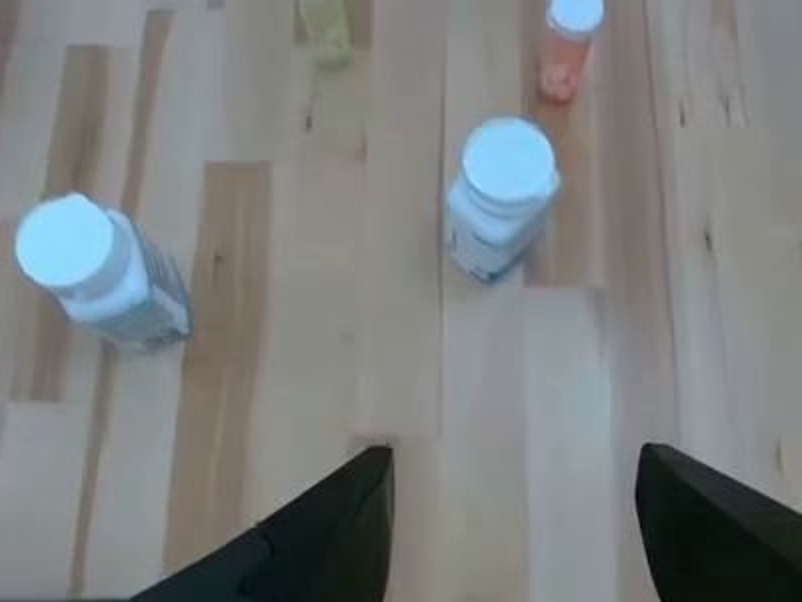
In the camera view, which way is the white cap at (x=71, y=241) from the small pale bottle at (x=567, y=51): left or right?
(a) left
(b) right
a
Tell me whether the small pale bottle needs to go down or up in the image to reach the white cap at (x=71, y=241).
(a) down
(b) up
a
